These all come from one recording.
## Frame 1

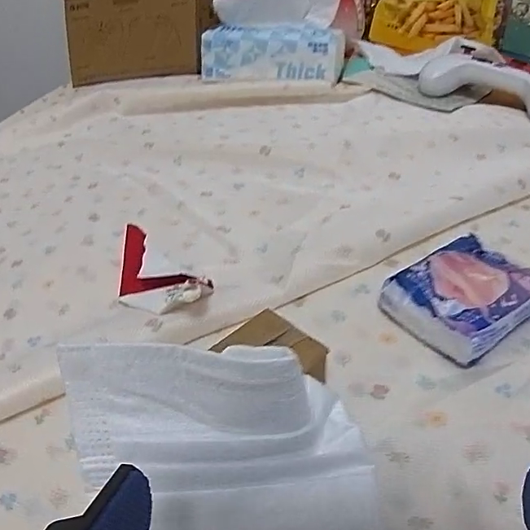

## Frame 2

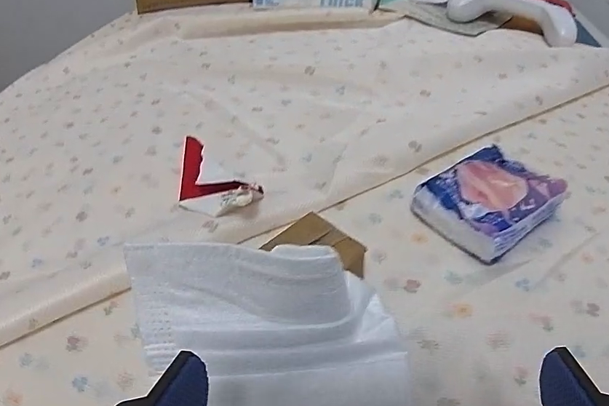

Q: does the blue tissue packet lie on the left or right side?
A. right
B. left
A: A.
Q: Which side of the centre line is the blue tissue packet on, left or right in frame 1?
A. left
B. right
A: B.
